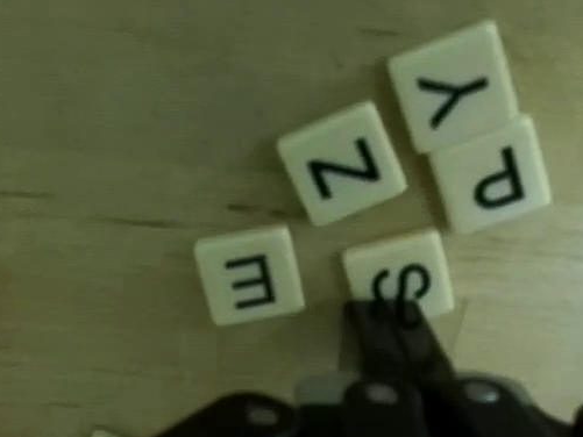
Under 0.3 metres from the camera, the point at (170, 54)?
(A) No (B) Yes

(B) Yes

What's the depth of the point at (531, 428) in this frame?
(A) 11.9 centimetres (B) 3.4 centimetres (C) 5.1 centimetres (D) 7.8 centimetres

(A) 11.9 centimetres

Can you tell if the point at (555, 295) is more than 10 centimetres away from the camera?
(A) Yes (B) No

(A) Yes

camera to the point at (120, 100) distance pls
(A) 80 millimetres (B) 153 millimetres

(B) 153 millimetres

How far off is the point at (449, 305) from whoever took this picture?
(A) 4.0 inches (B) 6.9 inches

(B) 6.9 inches

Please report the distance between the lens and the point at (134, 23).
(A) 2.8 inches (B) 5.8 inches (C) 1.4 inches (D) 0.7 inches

(B) 5.8 inches

